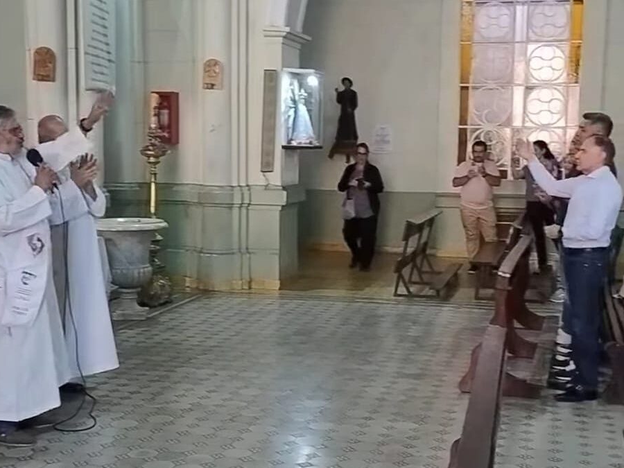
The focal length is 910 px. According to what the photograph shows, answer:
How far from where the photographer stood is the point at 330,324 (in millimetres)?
7453

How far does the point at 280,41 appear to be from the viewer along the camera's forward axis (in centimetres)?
883

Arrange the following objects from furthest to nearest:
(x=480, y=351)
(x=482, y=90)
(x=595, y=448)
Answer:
(x=482, y=90)
(x=595, y=448)
(x=480, y=351)

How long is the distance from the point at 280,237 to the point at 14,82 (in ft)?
9.78

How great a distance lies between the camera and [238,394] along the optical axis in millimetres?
5387

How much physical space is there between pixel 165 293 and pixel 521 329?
3185 millimetres

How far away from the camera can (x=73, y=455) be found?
14.2 feet

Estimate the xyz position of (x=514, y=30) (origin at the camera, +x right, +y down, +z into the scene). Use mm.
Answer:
(2507, -2519, 11203)

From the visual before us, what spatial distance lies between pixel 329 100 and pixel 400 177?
137 cm

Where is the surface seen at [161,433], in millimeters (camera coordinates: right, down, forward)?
(-770, 1024, 4648)

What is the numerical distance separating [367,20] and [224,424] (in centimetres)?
799

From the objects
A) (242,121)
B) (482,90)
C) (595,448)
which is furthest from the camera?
(482,90)

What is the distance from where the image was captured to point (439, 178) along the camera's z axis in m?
11.6

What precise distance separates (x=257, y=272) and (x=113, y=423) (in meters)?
4.33

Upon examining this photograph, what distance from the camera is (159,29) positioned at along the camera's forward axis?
9055 mm

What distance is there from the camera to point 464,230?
10.8 m

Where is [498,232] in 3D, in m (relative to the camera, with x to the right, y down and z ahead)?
(2.24, -0.02, 10.88)

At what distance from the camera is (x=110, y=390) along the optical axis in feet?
17.9

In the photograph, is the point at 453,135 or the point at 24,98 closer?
the point at 24,98

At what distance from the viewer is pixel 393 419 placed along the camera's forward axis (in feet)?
16.2

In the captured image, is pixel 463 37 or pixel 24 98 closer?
pixel 24 98

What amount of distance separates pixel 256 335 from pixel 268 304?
1247 millimetres

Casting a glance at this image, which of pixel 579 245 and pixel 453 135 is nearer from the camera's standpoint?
pixel 579 245
